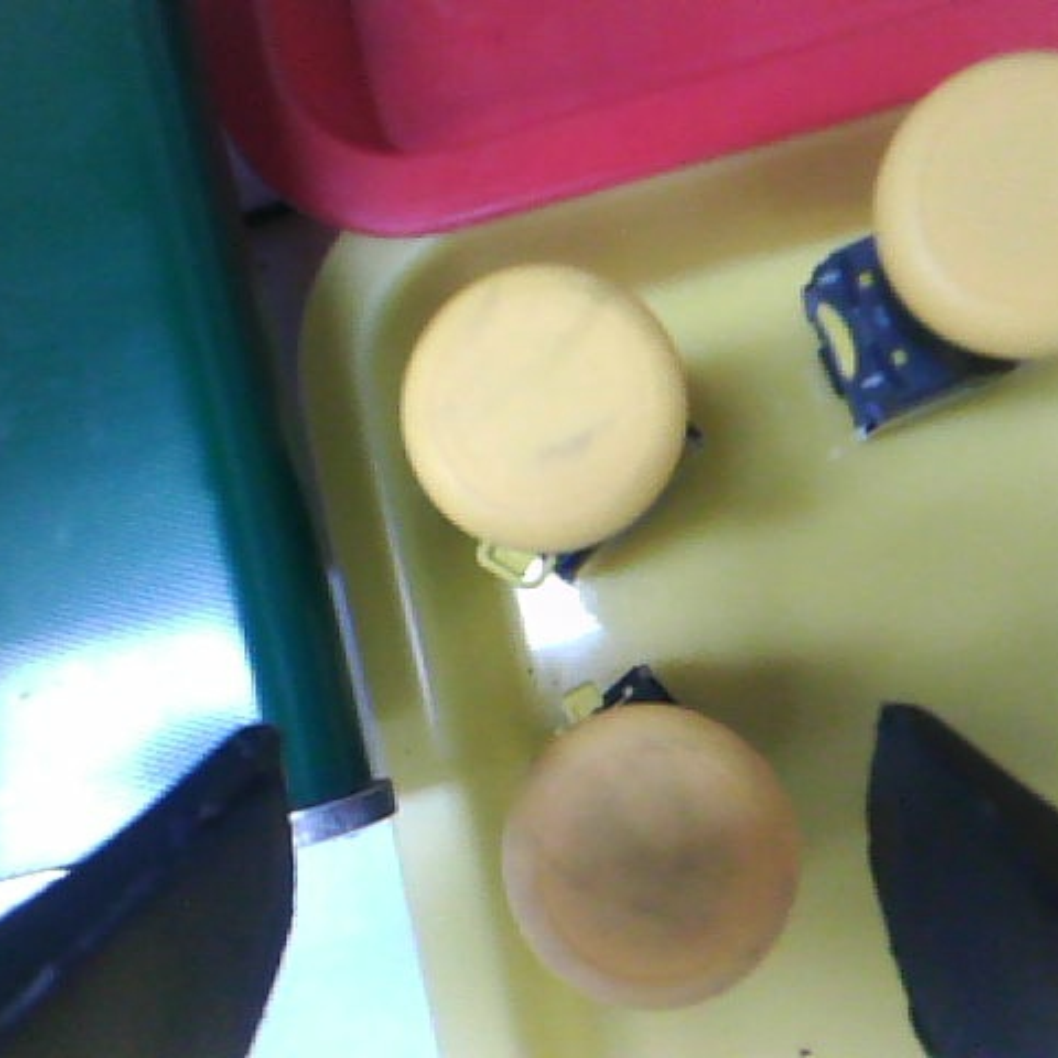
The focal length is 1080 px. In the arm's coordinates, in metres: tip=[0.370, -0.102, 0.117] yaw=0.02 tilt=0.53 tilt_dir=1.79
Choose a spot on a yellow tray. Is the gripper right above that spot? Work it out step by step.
Yellow tray: at (1048, 563)
Going straight down, the gripper lands at: (620, 780)
Offset right in the picture ≈ 0.076 m
Offset up in the picture ≈ 0.033 m
Picture right, in the arm's axes = (cos(yaw), sin(yaw)) = (cos(0.02), sin(0.02)) = (1.000, 0.020)
Picture up, in the arm's axes = (-sin(yaw), cos(yaw)) = (-0.020, 1.000)
Move = offset right × picture right + offset up × picture up = 0.076 × (1.000, 0.020) + 0.033 × (-0.020, 1.000) = (0.075, 0.035) m
New position = tip + move = (0.370, -0.102) + (0.075, 0.035) = (0.445, -0.067) m
Length of the move = √(0.075² + 0.035²) = 0.083 m
Lined up (within 0.02 m)? 0.083 ≥ 0.02, so no
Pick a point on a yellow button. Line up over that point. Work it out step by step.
Yellow button: at (1032, 181)
Going straight down, the gripper lands at: (620, 780)
Offset right in the picture ≈ 0.055 m
Offset up in the picture ≈ 0.074 m
Picture right, in the arm's axes = (cos(yaw), sin(yaw)) = (cos(0.02), sin(0.02)) = (1.000, 0.020)
Picture up, in the arm's axes = (-sin(yaw), cos(yaw)) = (-0.020, 1.000)
Move = offset right × picture right + offset up × picture up = 0.055 × (1.000, 0.020) + 0.074 × (-0.020, 1.000) = (0.054, 0.075) m
New position = tip + move = (0.370, -0.102) + (0.054, 0.075) = (0.424, -0.027) m
Length of the move = √(0.054² + 0.075²) = 0.092 m
Lined up before the move (within 0.02 m)? 0.092 ≥ 0.02, so no
